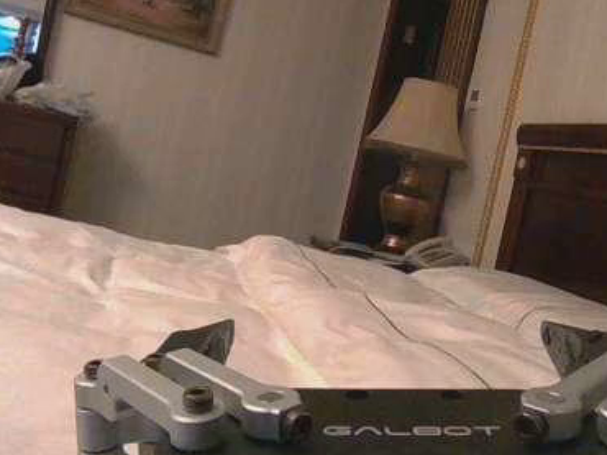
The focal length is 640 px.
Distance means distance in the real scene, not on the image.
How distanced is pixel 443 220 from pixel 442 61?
82.4 cm

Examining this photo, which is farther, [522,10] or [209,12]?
[209,12]

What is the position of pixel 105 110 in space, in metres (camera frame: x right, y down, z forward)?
(-1.070, -0.640, 3.565)

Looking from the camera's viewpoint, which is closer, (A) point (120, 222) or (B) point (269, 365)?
(B) point (269, 365)

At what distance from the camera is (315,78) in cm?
386.3

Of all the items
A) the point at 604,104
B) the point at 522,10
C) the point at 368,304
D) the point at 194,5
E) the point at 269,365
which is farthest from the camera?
the point at 194,5

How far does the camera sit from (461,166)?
262.9cm

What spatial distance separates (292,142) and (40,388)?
3285 millimetres

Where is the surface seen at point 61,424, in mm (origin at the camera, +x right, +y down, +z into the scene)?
(-218, 178, 614)

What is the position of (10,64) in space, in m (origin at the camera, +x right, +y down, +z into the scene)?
(-1.353, -0.758, 3.047)

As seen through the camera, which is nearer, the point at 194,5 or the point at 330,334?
the point at 330,334

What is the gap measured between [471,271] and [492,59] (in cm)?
114.1

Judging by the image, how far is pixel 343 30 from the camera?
3.86 meters

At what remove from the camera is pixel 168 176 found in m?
3.71

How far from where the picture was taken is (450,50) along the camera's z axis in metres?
3.00

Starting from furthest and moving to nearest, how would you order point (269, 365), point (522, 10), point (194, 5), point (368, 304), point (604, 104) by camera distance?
point (194, 5), point (522, 10), point (604, 104), point (368, 304), point (269, 365)

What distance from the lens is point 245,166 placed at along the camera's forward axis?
150.61 inches

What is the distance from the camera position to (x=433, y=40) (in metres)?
3.75

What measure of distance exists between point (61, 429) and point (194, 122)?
3223 millimetres

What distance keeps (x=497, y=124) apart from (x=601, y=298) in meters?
0.97

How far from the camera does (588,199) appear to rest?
1891 mm

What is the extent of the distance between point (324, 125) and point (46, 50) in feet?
5.19

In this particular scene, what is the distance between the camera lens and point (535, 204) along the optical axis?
2.14 metres
